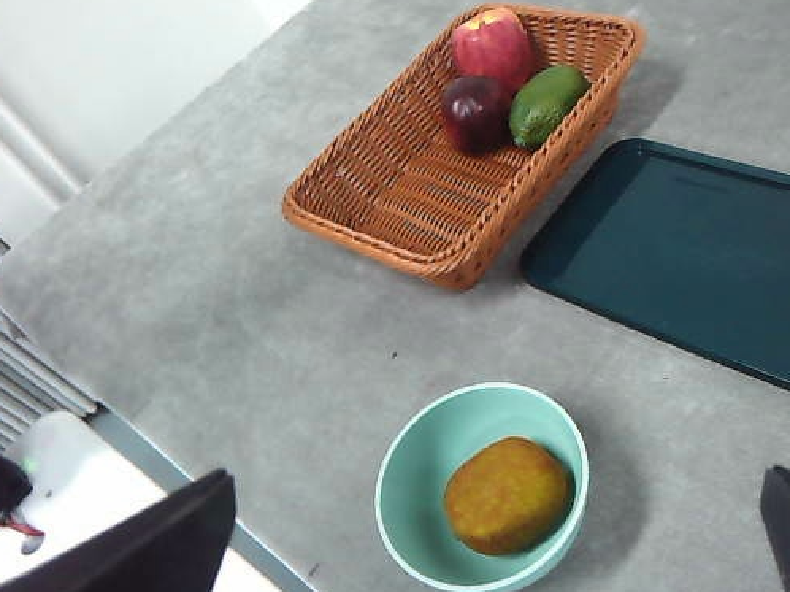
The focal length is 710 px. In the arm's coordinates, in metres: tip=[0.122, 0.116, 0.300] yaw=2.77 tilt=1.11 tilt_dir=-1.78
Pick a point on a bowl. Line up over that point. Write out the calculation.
Bowl: pixel (479, 415)
Spot straight below the gripper: below the picture
Error right in the picture ≈ -0.087 m
Error up in the picture ≈ 0.182 m
Picture right, in the arm's axes = (cos(yaw), sin(yaw)) = (cos(2.77), sin(2.77)) = (-0.932, 0.363)
Picture up, in the arm's axes = (-sin(yaw), cos(yaw)) = (-0.363, -0.932)
Move = error right × picture right + error up × picture up = -0.087 × (-0.932, 0.363) + 0.182 × (-0.363, -0.932) = (0.015, -0.201) m
Goal = tip + move = (0.122, 0.116) + (0.015, -0.201) = (0.137, -0.085) m
Distance to move = √(0.015² + (-0.201)²) = 0.202 m
Lined up before moving (within 0.02 m)? 0.202 ≥ 0.02, so no
